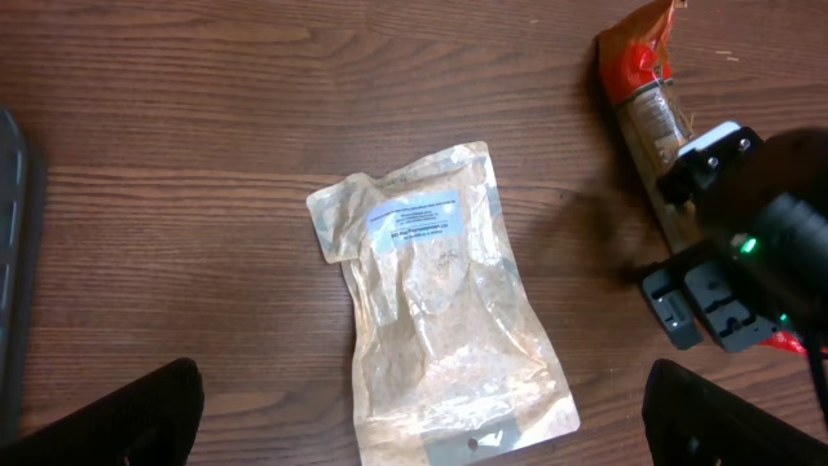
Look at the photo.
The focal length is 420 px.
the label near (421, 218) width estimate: 32 millimetres.
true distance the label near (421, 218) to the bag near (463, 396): 131 millimetres.
